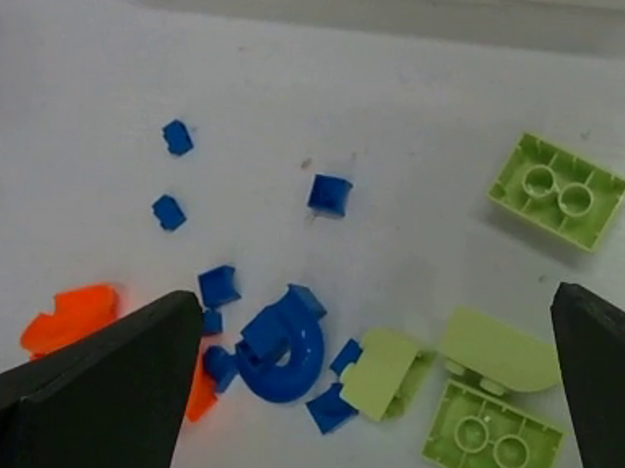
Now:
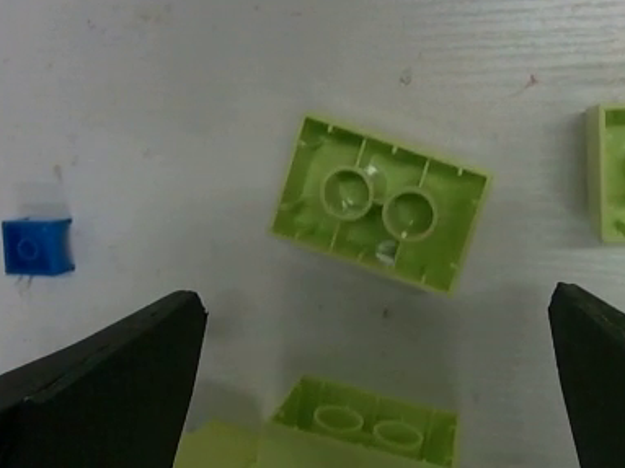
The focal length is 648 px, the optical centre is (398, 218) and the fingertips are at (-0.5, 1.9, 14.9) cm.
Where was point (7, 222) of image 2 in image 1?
[319, 175]
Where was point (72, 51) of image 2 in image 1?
[384, 90]
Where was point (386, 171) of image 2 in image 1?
[566, 173]
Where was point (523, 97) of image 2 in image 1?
out of view
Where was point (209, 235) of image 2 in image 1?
[437, 207]
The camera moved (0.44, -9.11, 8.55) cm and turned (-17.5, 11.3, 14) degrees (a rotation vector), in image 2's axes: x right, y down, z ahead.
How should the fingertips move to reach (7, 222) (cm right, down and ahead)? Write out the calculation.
Match in image 1: (319, 175)
Lens distortion: small
With the camera's turn undone = (319, 175) rotated by (17.5, -11.3, -14) degrees = (139, 0)
Parallax in y = 0 - 222 = -222 px
Pixels from centre = 0 - 218 = -218 px
Depth = (focal length * move down - pixels from centre * move ahead) / parallax = (648 * (-9.11) - (-218) * 8.55) / (-222) = (-5903.28 - (-1863.9)) / (-222) = -4039.38 / (-222) = 18.2 cm
Right of the camera = (x - centre x) * depth / focal length = (7 - 398) * 18.2 / 648 = -11.0 cm
Down from the camera = (y - centre y) * depth / focal length = (222 - 218) * 18.2 / 648 = 0.1 cm
From the fingertips = (right, down, depth) - fingertips = (-11.0, 0.1, 18.2) - (-0.5, 1.9, 14.9) = (-10.5, -1.8, 3.3) cm
If I closed now, would that point be between the fingertips? no
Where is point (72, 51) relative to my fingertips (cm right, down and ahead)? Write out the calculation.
Match in image 1: (384, 90)
Lens distortion: small
With the camera's turn undone = (384, 90) rotated by (17.5, -11.3, -14) degrees = (182, -117)
Parallax in y = -117 - 51 = -168 px
Pixels from centre = -117 - 218 = -335 px
Depth = (focal length * move down - pixels from centre * move ahead) / parallax = (648 * (-9.11) - (-335) * 8.55) / (-168) = (-5903.28 - (-2864.25)) / (-168) = -3039.03 / (-168) = 18.1 cm
Right of the camera = (x - centre x) * depth / focal length = (72 - 398) * 18.1 / 648 = -9.1 cm
Down from the camera = (y - centre y) * depth / focal length = (51 - 218) * 18.1 / 648 = -4.7 cm
From the fingertips = (right, down, depth) - fingertips = (-9.1, -4.7, 18.1) - (-0.5, 1.9, 14.9) = (-8.6, -6.6, 3.2) cm
If I closed now, would that point be between the fingertips? no
